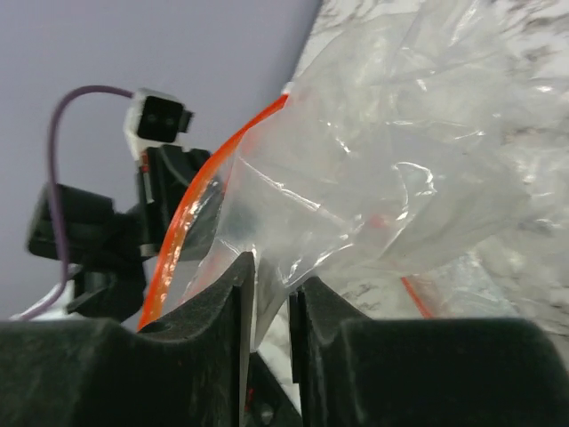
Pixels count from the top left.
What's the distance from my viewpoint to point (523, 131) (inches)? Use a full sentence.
The camera is separated from point (523, 131) by 14.2 inches.
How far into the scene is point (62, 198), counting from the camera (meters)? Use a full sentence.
Point (62, 198) sits 0.307 meters from the camera.
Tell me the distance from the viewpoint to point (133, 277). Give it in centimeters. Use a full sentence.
Point (133, 277) has a depth from the camera of 37.0 centimeters.
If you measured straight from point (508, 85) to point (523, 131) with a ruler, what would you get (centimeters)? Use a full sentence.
Going straight from point (508, 85) to point (523, 131) covers 5.9 centimeters.
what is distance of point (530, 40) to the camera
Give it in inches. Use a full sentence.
Looking through the camera, point (530, 40) is about 14.7 inches away.
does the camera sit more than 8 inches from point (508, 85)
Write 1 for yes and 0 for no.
1
